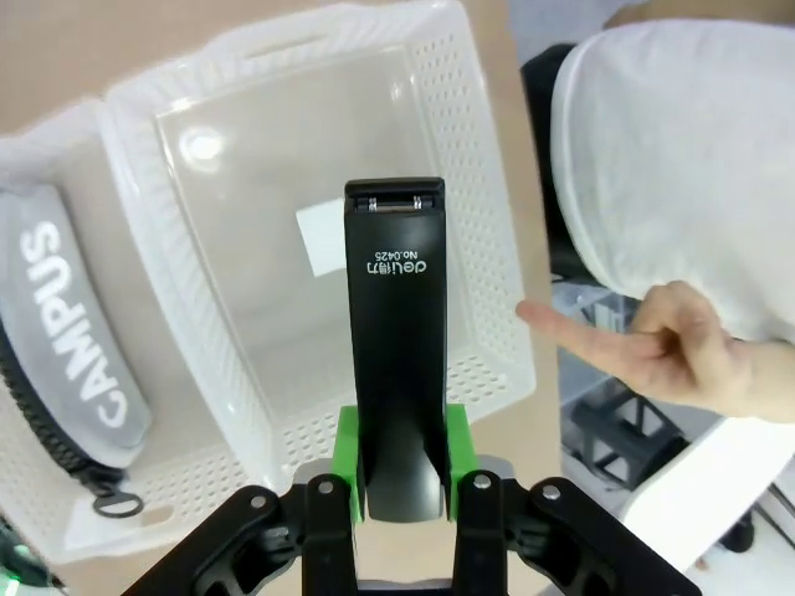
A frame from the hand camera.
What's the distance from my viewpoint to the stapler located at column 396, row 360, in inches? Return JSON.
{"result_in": 5.3}

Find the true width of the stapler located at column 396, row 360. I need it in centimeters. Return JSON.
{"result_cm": 2.8}

